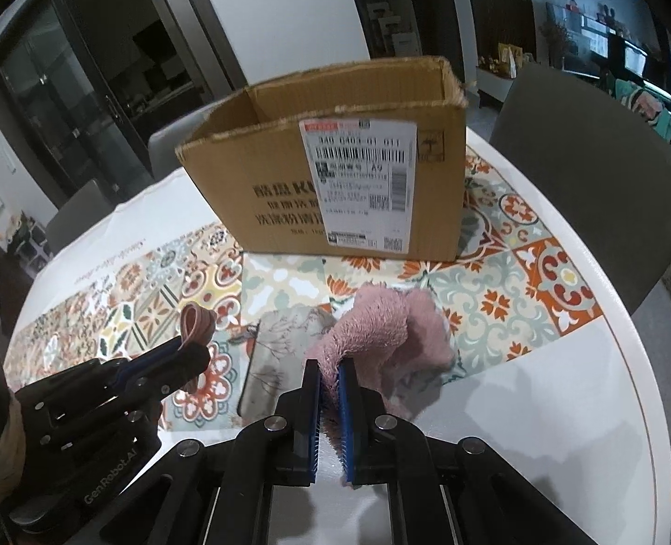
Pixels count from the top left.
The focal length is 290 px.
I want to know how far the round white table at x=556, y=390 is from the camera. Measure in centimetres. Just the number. 15.2
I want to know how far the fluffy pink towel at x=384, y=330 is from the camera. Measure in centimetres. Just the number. 13.4
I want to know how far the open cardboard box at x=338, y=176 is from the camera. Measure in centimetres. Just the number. 19.4
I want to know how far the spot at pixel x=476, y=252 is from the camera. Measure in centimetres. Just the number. 24.3
